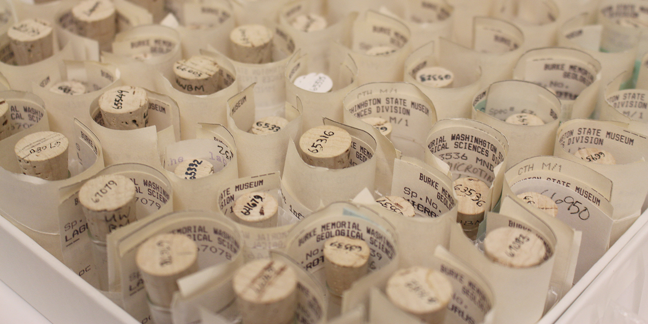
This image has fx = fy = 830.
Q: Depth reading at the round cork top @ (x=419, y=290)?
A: 19.7 centimetres
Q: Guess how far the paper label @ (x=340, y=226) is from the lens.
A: 21.8 centimetres
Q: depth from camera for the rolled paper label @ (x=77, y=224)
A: 22.8 centimetres
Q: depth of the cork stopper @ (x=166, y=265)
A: 20.1 centimetres
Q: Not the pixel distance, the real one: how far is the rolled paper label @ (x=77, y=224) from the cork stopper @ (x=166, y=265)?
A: 4.0 centimetres
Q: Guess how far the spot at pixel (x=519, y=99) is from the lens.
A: 26.6 centimetres
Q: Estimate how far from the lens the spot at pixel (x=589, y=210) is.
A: 22.8 centimetres
